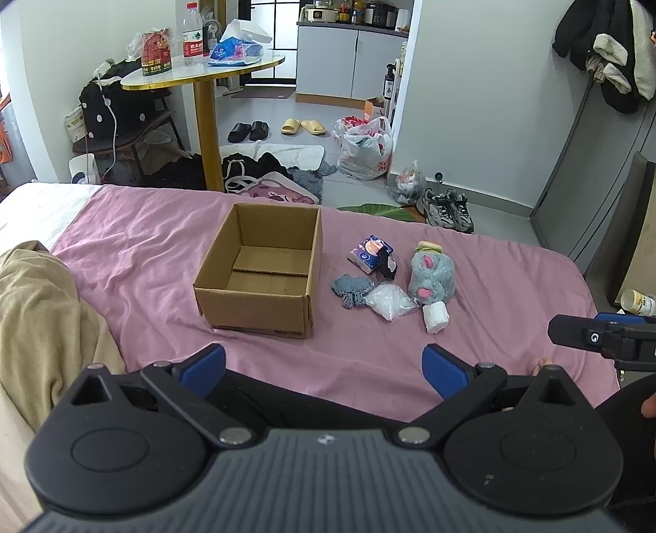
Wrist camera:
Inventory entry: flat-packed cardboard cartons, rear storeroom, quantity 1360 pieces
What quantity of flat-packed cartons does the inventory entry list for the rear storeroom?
1360 pieces
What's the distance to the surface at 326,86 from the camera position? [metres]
Roughly 2.22 m.
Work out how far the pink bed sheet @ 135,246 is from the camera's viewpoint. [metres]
Roughly 0.53 m.
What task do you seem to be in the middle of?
Probably packing small items into a box
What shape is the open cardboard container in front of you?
Rectangular
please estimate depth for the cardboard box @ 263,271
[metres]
Roughly 0.51 m.
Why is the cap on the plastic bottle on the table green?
It isn't green; the cap is red
